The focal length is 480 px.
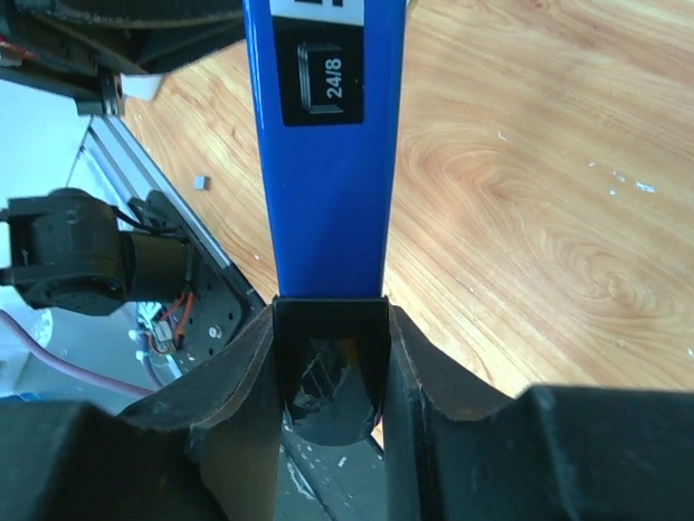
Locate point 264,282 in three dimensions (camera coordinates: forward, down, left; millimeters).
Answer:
(392, 18, 68)

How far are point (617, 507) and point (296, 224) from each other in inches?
3.36

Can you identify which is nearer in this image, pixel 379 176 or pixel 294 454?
pixel 379 176

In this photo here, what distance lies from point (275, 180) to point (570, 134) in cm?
21.0

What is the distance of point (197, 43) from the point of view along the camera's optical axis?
194 mm

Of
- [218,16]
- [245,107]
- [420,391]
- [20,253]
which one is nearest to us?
[420,391]

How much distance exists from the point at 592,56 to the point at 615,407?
270 millimetres

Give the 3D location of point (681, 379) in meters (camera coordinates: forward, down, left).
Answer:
(0.219, 0.053, -0.150)

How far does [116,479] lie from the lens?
0.044m

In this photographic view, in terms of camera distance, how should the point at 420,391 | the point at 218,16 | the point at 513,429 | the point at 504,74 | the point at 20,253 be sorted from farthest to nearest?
the point at 20,253, the point at 504,74, the point at 218,16, the point at 420,391, the point at 513,429

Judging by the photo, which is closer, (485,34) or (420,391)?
(420,391)

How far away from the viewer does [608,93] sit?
9.69 inches

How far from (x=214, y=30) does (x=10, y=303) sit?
0.271m

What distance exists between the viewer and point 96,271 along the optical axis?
0.341 meters

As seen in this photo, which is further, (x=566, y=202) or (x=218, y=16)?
(x=566, y=202)

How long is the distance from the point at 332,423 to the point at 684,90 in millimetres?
225

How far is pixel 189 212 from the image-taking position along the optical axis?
0.464 meters

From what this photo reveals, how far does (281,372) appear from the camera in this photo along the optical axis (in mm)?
124

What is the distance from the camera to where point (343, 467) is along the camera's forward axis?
0.326 m

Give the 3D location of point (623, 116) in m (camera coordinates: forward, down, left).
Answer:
(0.241, -0.071, -0.137)

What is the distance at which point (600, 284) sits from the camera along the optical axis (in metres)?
0.242

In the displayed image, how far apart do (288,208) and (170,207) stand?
40.5cm

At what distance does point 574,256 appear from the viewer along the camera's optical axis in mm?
250
